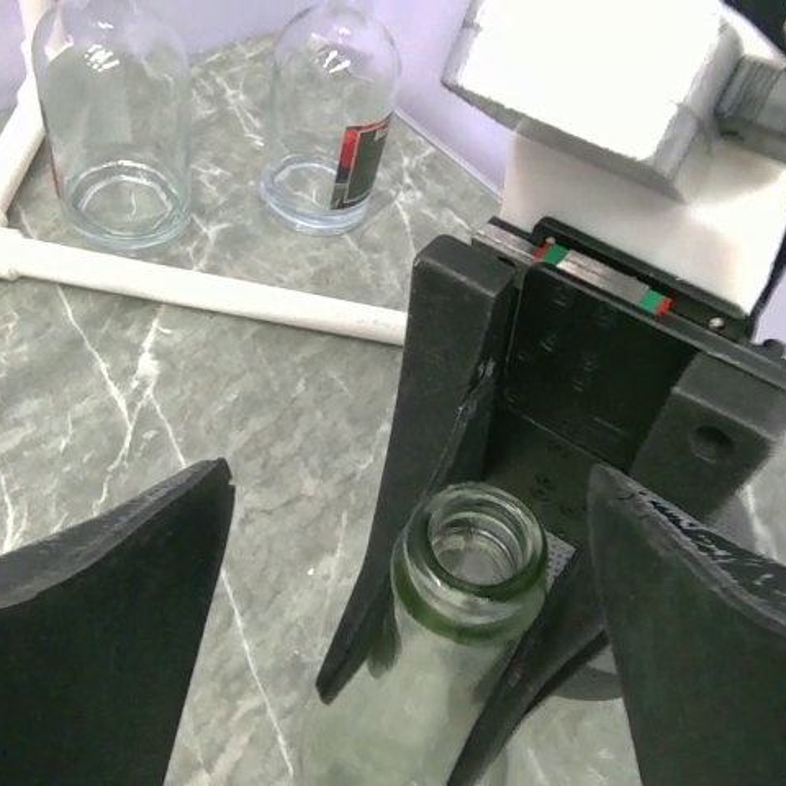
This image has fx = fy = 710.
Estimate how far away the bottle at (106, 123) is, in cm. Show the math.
Actual size: about 9.0 cm
Opposite edges: (45, 133), (189, 111)
Size in the image = sqrt((189 - 45)^2 + (133 - 111)^2) = 146 px
Depth = focal length * actual size / size in the image = 710 * 9.0 / 146 = 43.8 cm
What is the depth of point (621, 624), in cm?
12.5
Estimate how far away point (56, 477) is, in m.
0.420
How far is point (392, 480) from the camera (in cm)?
17.3
